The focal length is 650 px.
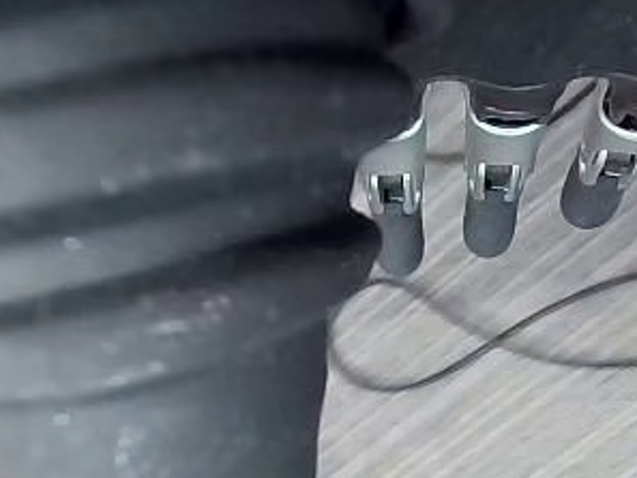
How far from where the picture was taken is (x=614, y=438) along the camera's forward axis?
524mm

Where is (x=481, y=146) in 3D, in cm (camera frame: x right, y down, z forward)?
(4.2, -2.3, 17.2)

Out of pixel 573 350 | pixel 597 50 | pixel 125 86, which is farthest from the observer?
pixel 573 350

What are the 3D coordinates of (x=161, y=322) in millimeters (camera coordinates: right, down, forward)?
(-12, 7, 51)

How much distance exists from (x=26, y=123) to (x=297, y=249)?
0.022 m

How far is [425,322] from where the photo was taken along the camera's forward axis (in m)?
0.592

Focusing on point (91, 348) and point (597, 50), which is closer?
point (91, 348)

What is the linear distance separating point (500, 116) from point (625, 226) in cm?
44.1

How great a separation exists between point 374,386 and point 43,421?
564 mm

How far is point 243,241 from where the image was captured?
0.054m

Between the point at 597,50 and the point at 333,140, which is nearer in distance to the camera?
the point at 333,140

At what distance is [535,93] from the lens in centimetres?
13.5

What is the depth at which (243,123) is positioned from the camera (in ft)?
0.168

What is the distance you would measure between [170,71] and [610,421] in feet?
1.875

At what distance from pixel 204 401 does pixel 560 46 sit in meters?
0.078

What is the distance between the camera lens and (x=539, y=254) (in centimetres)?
56.4

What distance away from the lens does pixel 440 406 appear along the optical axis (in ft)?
1.896

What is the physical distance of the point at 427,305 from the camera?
592 mm

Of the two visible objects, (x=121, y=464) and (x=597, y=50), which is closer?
(x=121, y=464)

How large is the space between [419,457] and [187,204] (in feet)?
1.894

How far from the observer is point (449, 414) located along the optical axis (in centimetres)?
57.5

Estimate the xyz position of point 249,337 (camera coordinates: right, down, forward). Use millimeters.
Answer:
(-6, 8, 54)

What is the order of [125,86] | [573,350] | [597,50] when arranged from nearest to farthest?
[125,86] < [597,50] < [573,350]
